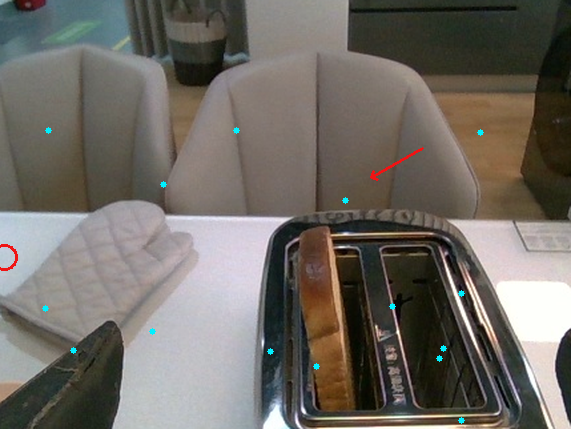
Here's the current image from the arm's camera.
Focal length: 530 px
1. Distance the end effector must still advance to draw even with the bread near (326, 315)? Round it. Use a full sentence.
Along the gripper's pointing direction, the bread near (326, 315) lies ahead of the fingertips by 0.14 meters.
